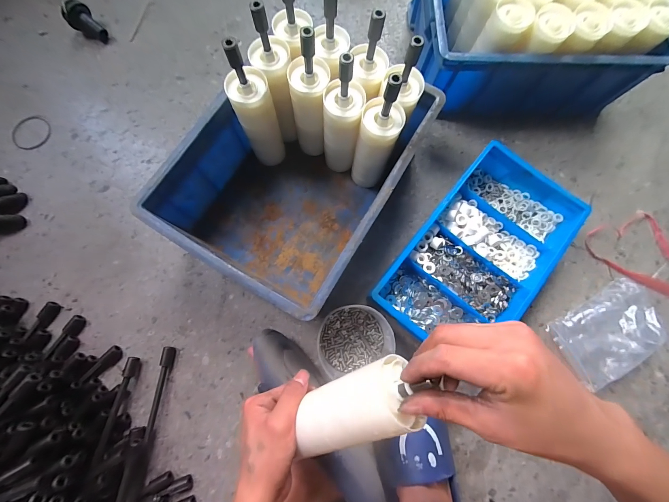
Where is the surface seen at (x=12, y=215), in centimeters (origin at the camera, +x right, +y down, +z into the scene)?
(-58.8, -6.5, 51.8)

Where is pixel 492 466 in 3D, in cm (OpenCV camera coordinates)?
(25.9, 35.3, 46.5)

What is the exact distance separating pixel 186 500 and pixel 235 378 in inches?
7.38

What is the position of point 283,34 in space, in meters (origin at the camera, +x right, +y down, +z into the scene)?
(-0.077, -0.323, 0.423)

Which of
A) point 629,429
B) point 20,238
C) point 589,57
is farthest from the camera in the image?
point 20,238

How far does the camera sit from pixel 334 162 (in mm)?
526

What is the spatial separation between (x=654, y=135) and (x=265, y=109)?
781mm

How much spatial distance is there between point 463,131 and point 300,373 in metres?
0.57

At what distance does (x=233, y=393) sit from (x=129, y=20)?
0.83 metres

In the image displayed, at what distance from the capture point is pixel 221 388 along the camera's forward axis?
47.9cm

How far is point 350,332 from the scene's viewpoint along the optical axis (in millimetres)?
488

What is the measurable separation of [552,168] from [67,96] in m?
1.01

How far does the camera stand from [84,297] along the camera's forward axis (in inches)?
19.89

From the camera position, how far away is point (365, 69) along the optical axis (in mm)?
417

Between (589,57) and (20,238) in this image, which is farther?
(20,238)

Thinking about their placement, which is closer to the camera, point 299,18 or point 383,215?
point 299,18

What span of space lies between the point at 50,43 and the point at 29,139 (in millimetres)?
237

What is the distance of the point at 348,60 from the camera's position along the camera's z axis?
0.33 meters

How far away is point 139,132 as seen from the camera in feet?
1.89

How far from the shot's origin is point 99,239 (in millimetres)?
529

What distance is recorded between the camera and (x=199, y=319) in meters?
0.50

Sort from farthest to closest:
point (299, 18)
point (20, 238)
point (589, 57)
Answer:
1. point (20, 238)
2. point (589, 57)
3. point (299, 18)
